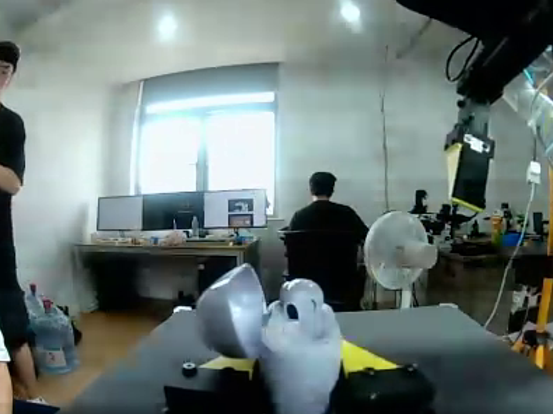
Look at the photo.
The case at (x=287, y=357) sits 0.08m from the camera.
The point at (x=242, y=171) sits 2.98m from the camera.
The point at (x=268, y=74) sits 2.88m from the camera.
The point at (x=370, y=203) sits 2.80m from the camera.
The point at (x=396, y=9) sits 1.87m from the camera.
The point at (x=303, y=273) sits 1.80m from the camera.
